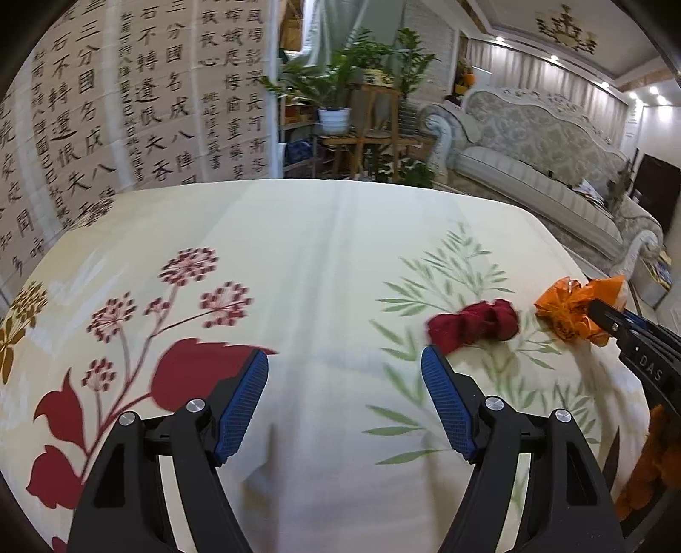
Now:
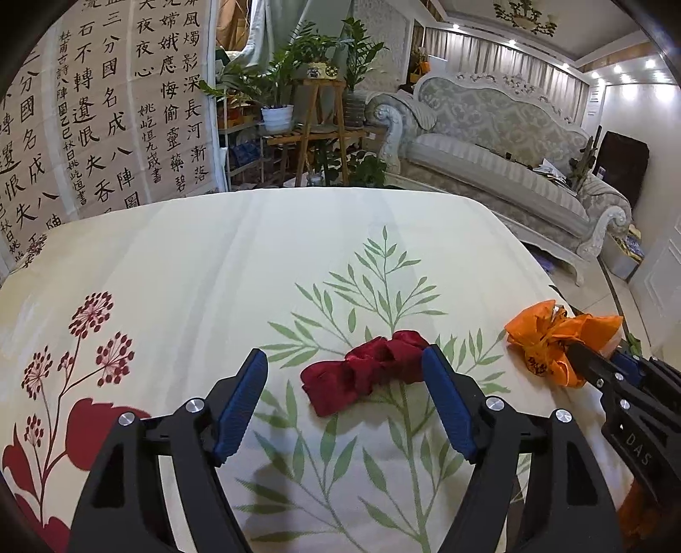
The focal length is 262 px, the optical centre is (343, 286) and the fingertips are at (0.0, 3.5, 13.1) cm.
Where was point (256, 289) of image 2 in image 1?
[367, 257]
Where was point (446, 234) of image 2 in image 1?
[507, 235]
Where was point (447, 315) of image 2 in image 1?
[514, 293]
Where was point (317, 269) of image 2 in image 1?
[414, 248]
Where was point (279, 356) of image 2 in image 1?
[396, 307]
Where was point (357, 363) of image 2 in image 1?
[470, 317]
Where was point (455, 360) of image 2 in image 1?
[522, 325]
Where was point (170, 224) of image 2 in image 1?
[264, 199]
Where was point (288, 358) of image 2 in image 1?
[404, 309]
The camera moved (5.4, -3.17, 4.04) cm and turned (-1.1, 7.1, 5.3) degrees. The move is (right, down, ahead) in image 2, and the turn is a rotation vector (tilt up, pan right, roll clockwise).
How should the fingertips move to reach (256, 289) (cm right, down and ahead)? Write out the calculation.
In image 1: (367, 257)
Lens distortion: small
With the camera's turn undone = (367, 257) rotated by (1.1, -7.1, -5.3) degrees = (332, 251)
Parallax in x = 332 - 256 = 76 px
Pixels from centre = 332 - 343 = -11 px
Depth = (focal length * move right - pixels from centre * move ahead) / parallax = (262 * 5.4 - (-11) * 4.04) / 76 = (1414.8 - (-44.44)) / 76 = 1459.24 / 76 = 19.2 cm
Right of the camera: about -6.6 cm
Down from the camera: about 0.2 cm
Offset = (right, down, depth) - fingertips = (-6.6, 0.2, 19.2) - (0.0, 3.5, 13.1) = (-6.6, -3.3, 6.1) cm
Would closing now pinch that exact spot? no
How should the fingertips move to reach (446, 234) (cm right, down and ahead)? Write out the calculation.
In image 1: (507, 235)
Lens distortion: too large to triangulate
Estimated depth: about 25.8 cm
Right of the camera: about 10.9 cm
Down from the camera: about -5.5 cm
Offset = (right, down, depth) - fingertips = (10.9, -5.5, 25.8) - (0.0, 3.5, 13.1) = (10.9, -9.0, 12.7) cm
Would closing now pinch that exact spot? no
